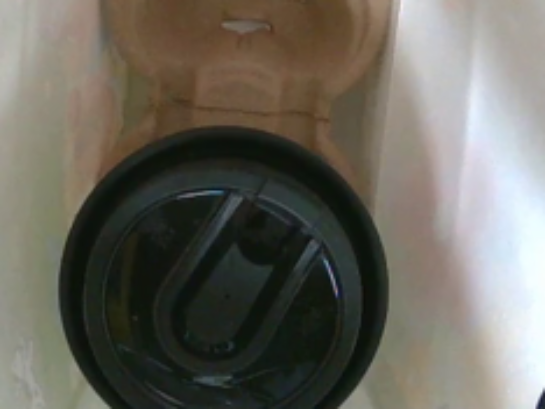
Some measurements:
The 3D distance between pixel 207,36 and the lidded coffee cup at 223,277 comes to 13.0 cm.
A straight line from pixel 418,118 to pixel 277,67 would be 7.0 cm long.
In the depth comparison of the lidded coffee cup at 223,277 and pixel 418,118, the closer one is the lidded coffee cup at 223,277.
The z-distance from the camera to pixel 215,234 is 15.9 cm.
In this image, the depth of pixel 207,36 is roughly 25.6 cm.
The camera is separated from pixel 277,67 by 25.0 cm.
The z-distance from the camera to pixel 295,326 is 16.4 cm.
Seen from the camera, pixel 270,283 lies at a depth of 16.1 cm.
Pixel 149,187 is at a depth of 15.8 cm.
